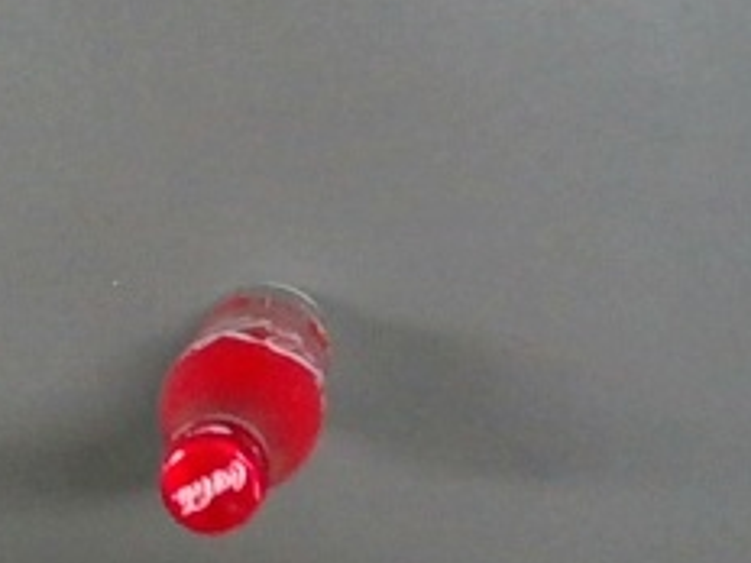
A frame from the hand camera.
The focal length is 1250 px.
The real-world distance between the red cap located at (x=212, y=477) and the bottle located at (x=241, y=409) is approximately 0.03 metres.
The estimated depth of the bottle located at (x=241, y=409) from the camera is 0.35 metres.
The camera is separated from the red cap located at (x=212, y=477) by 0.32 metres.
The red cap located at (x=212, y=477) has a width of 0.03 metres.
